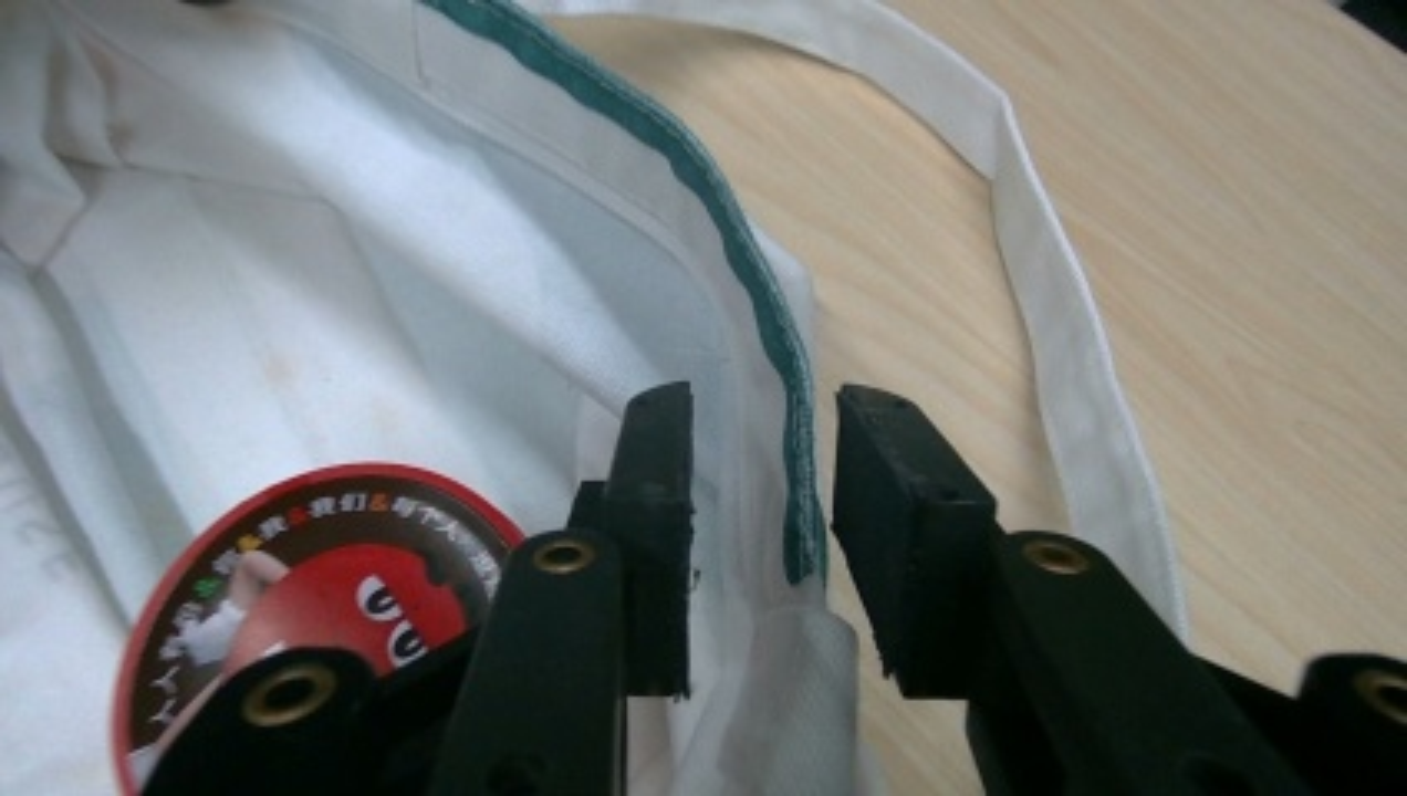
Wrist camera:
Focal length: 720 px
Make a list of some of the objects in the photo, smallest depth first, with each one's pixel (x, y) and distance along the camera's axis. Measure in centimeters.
1. round red sticker: [389, 565], 11.4 cm
2. white canvas bag: [247, 247], 21.3 cm

